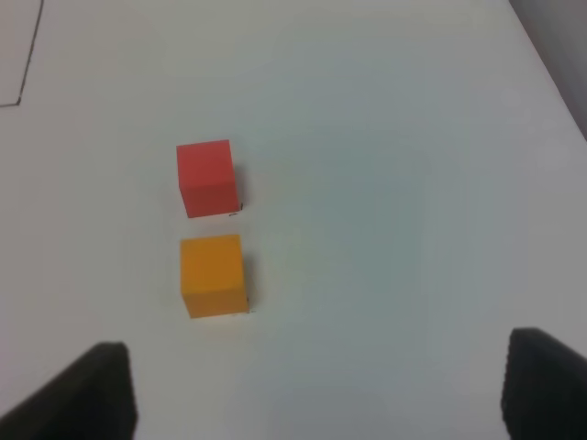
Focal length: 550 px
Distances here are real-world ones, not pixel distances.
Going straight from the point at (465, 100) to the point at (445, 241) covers 15.3 centimetres.
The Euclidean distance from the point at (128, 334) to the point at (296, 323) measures 11.3 centimetres.
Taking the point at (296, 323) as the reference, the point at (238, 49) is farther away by 16.2 centimetres.
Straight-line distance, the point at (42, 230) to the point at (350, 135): 25.7 centimetres.
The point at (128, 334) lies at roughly 37.4 centimetres from the camera.
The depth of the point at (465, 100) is 49.1 centimetres.
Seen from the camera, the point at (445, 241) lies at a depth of 40.9 centimetres.
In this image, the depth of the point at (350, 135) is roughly 47.2 centimetres.
